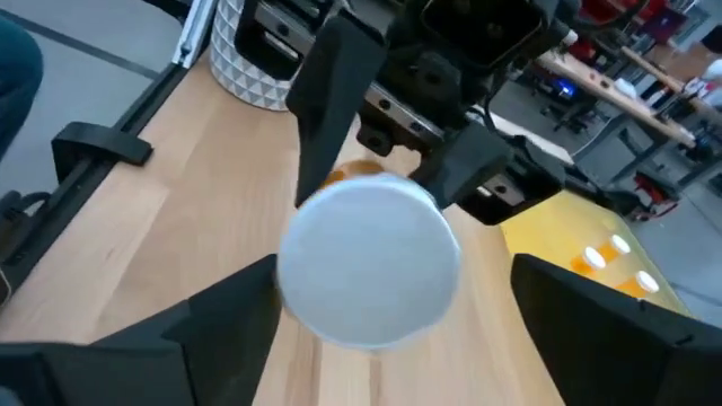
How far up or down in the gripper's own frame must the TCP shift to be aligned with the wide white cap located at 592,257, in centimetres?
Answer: down: 14.2
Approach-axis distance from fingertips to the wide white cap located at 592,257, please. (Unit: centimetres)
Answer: 26.5
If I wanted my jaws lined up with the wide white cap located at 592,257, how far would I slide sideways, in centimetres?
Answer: right: 24.7
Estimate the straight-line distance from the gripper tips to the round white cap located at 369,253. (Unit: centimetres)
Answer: 2.1
